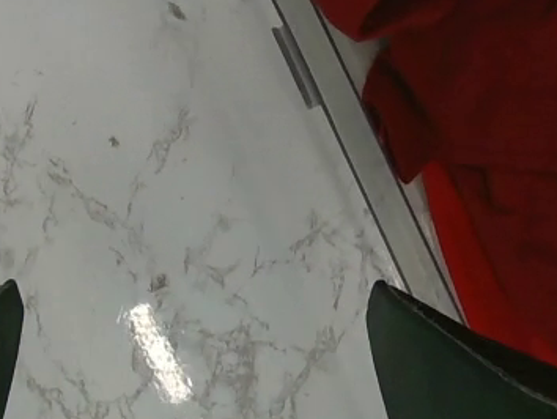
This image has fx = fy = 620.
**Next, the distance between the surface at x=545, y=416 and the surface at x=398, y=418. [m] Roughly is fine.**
0.06

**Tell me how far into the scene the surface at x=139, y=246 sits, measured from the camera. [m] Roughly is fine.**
0.34

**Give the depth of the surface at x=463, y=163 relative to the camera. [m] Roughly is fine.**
0.31

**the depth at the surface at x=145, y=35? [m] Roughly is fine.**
0.34

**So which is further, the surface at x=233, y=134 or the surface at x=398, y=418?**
surface at x=233, y=134

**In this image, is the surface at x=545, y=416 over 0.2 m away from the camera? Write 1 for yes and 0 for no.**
0

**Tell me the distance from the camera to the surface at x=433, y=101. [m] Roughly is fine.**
0.30

